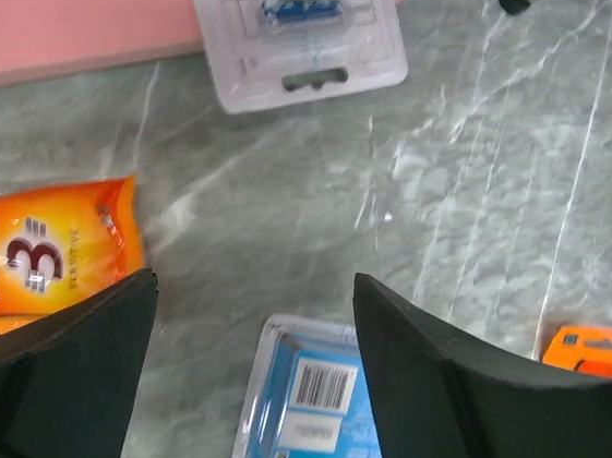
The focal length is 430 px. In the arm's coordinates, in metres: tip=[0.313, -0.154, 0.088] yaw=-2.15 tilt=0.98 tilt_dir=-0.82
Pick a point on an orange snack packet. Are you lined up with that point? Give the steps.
Orange snack packet: pixel (9, 260)
Spot straight below the gripper: (209, 272)
Error right in the picture ≈ -0.085 m
Error up in the picture ≈ 0.005 m
Picture right, in the arm's axes = (cos(yaw), sin(yaw)) = (cos(-2.15), sin(-2.15)) = (-0.547, -0.837)
Picture up, in the arm's axes = (-sin(yaw), cos(yaw)) = (0.837, -0.547)
Move = error right × picture right + error up × picture up = -0.085 × (-0.547, -0.837) + 0.005 × (0.837, -0.547) = (0.051, 0.068) m
Target = tip + move = (0.313, -0.154) + (0.051, 0.068) = (0.364, -0.086) m
Distance to move = √(0.051² + 0.068²) = 0.085 m
Lined up (within 0.02 m)? 0.085 ≥ 0.02, so no
